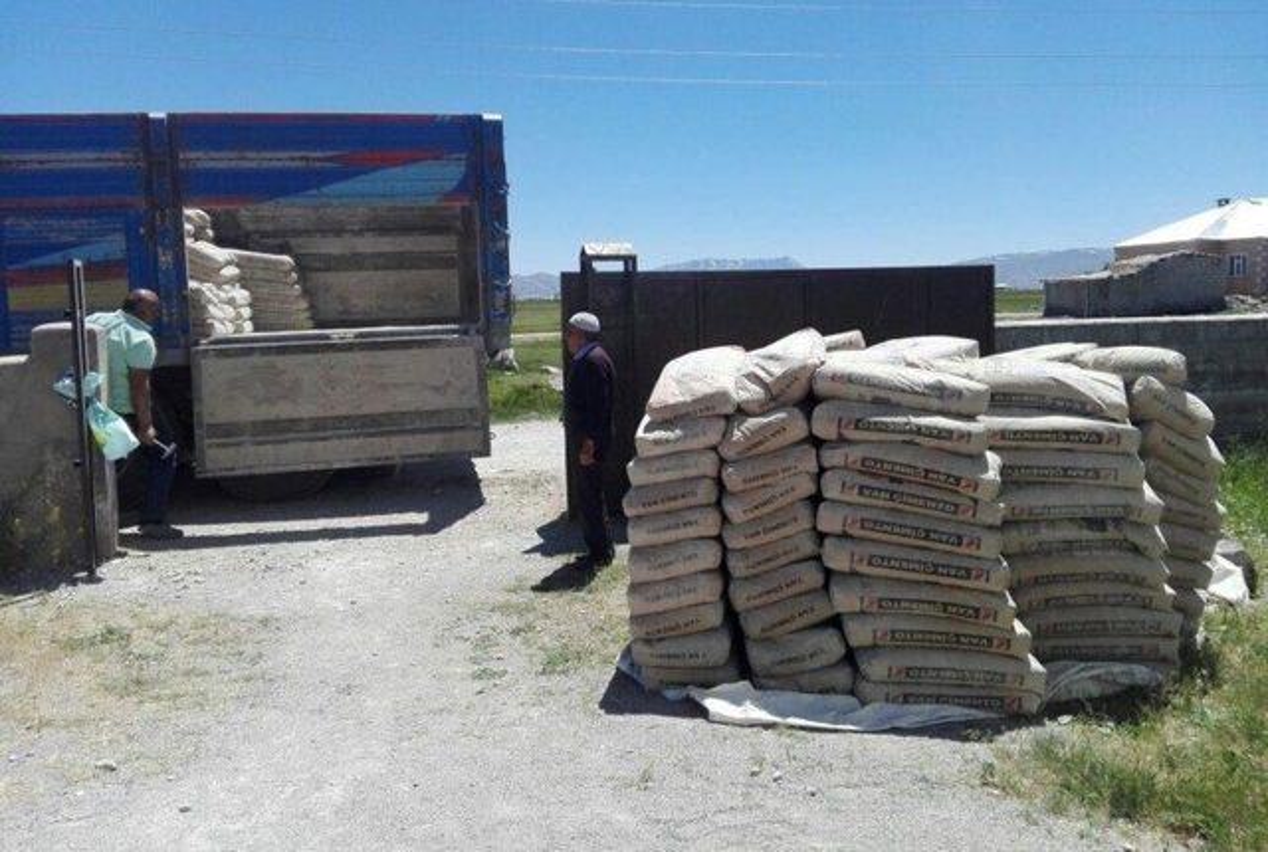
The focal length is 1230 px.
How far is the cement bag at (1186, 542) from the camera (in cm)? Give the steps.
Edges: (1160, 527), (1218, 540)
Actual size ≈ 30.3 cm
Apparent size = sqrt((1218 - 1160)^2 + (540 - 527)^2) = 59 px
Depth = focal length * actual size / apparent size = 1230 * 30.3 / 59 = 631.7 cm
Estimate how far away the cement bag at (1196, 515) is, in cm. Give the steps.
Edges: (1163, 509), (1224, 518)
Actual size ≈ 31.5 cm
Apparent size = sqrt((1224 - 1163)^2 + (518 - 509)^2) = 62 px
Depth = focal length * actual size / apparent size = 1230 * 31.5 / 62 = 624.9 cm
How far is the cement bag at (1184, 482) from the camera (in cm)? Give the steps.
Edges: (1145, 469), (1216, 500)
Actual size ≈ 39.8 cm
Apparent size = sqrt((1216 - 1145)^2 + (500 - 469)^2) = 77 px
Depth = focal length * actual size / apparent size = 1230 * 39.8 / 77 = 635.8 cm
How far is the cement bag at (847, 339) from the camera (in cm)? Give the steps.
Edges: (824, 344), (865, 338)
Actual size ≈ 25.1 cm
Apparent size = sqrt((865 - 824)^2 + (344 - 338)^2) = 41 px
Depth = focal length * actual size / apparent size = 1230 * 25.1 / 41 = 753.0 cm
